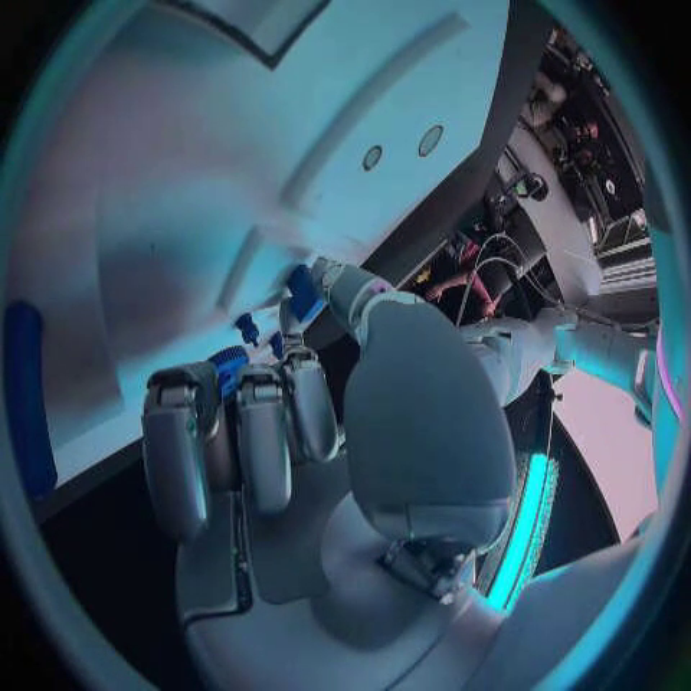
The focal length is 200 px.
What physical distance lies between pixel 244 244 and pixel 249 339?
0.239 feet

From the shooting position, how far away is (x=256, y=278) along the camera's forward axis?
0.341 ft

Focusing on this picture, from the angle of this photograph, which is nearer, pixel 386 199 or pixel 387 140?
pixel 387 140

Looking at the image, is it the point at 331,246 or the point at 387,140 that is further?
the point at 331,246

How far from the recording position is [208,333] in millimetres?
115

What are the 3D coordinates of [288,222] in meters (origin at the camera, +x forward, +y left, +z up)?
(0.089, 0.026, 0.050)

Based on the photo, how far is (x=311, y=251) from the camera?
0.124 meters

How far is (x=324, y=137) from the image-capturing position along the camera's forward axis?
61 millimetres

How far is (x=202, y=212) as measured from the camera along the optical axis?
53 millimetres

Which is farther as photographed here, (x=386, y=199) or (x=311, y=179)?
(x=386, y=199)

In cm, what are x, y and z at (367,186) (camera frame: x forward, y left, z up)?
(10.1, -1.6, 7.6)

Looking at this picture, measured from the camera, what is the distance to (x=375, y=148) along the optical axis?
0.252 ft

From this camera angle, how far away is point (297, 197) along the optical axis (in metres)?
0.079

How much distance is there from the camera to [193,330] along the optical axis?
3.89 inches

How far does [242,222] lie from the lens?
7.1cm

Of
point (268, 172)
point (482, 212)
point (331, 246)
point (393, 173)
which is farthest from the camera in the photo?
point (482, 212)

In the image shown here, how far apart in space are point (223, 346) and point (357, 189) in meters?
0.140

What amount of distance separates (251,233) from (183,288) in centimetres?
3.8

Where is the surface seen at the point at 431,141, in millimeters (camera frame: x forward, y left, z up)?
(91, -59, 106)

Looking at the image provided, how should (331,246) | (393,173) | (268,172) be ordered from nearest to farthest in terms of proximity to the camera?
(268,172) < (393,173) < (331,246)

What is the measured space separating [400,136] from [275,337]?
0.641 feet

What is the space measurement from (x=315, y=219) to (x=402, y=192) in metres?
0.082

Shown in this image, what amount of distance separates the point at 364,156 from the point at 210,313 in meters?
0.110
